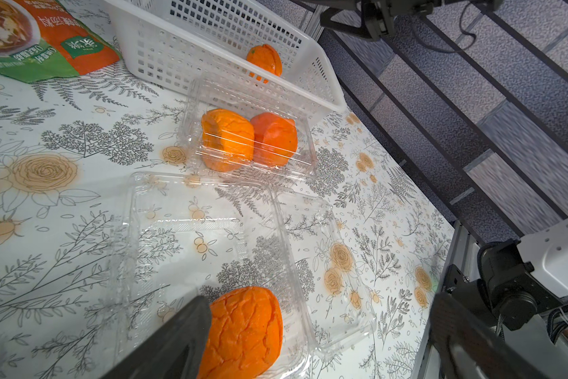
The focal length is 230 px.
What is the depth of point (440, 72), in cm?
60.3
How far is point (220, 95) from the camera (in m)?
0.33
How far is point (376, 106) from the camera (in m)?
0.72
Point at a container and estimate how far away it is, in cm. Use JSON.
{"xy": [193, 21], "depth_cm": 44.5}
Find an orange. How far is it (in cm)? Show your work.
Position in the image: (275, 130)
Edge pixels: (272, 113), (277, 165)
Apparent span = √((277 − 272)² + (165 − 113)²) = 52 px
Actual span ≈ 7.0 cm
Depth = focal length × actual span / apparent span = 230 × 7.0 / 52 = 31.0 cm
